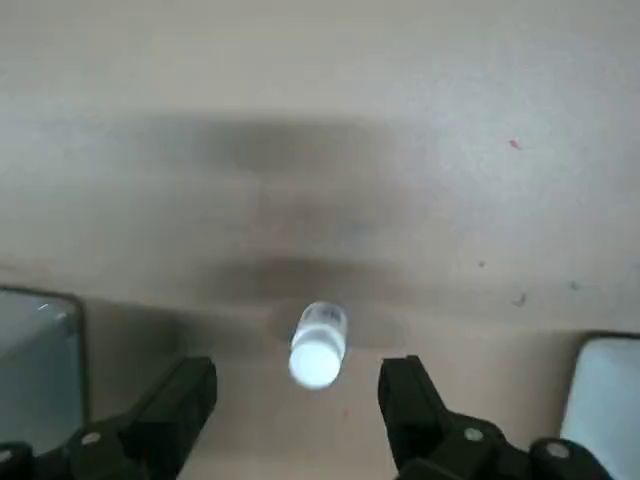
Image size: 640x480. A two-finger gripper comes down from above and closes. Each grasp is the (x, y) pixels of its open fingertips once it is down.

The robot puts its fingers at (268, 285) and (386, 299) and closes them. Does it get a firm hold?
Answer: No

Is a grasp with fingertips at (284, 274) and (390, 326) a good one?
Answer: No

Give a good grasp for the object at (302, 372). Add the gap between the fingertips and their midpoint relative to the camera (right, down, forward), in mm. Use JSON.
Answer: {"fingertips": [[281, 329], [360, 346]], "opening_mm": 55, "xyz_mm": [-2, 63, 261]}

